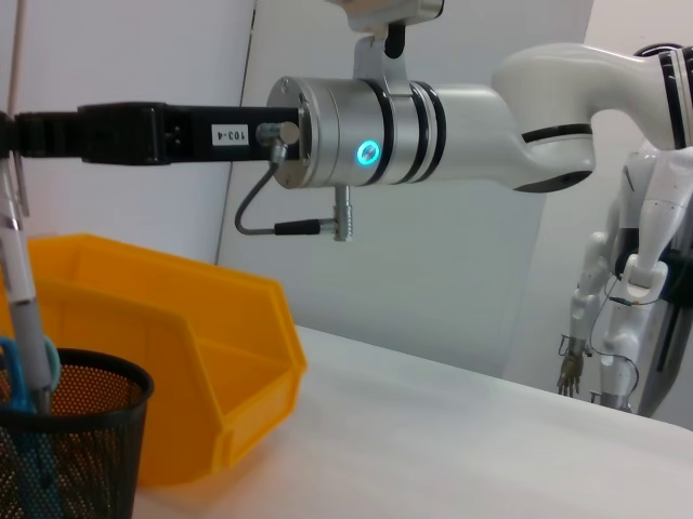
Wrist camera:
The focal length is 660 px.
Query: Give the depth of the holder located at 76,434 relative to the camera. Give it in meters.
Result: around 0.275 m
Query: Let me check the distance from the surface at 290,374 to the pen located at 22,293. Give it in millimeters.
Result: around 222 mm
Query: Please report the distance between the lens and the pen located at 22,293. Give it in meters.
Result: around 0.309 m
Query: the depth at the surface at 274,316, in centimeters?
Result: around 50.3 cm
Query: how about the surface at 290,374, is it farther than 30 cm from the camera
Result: yes
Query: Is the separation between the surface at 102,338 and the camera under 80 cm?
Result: yes
